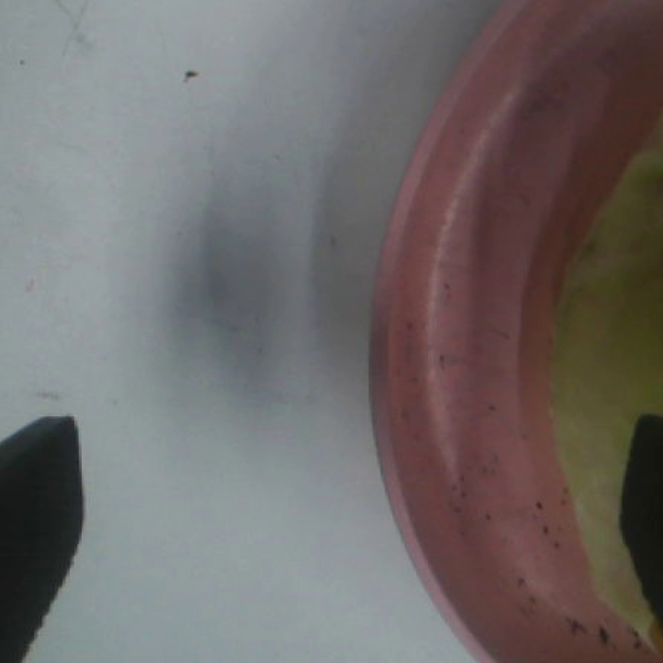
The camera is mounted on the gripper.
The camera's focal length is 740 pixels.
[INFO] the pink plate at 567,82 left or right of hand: Right.
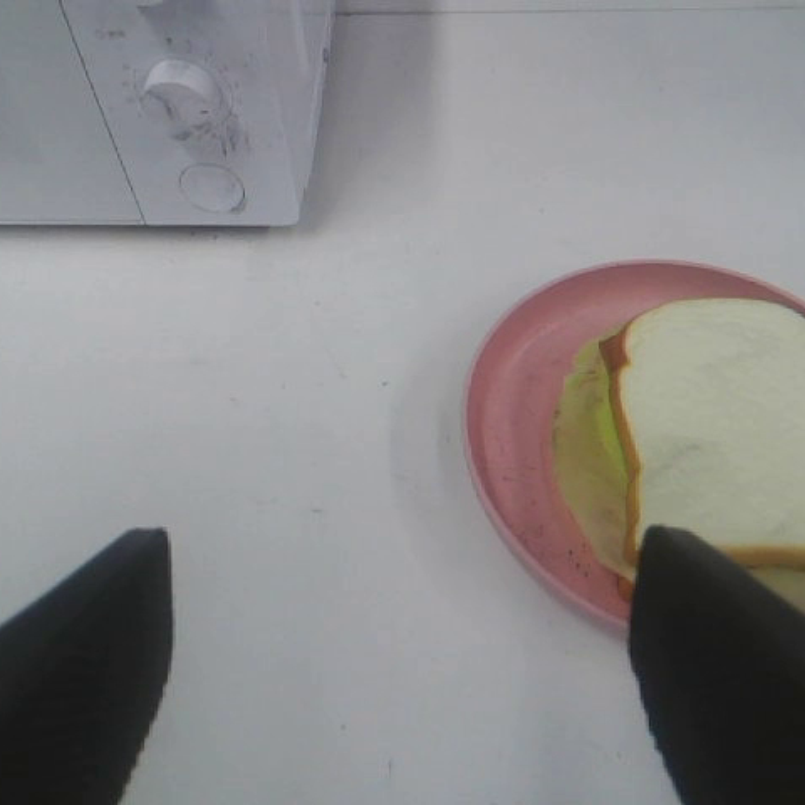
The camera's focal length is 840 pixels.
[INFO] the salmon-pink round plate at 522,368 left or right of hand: Right.
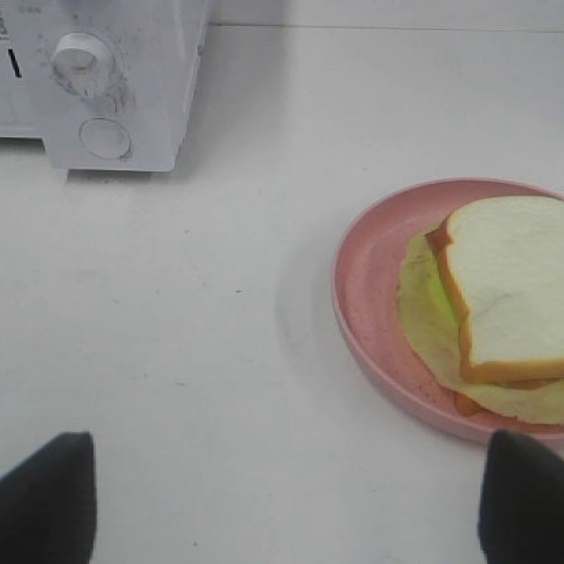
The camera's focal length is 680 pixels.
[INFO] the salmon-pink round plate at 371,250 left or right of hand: Right.
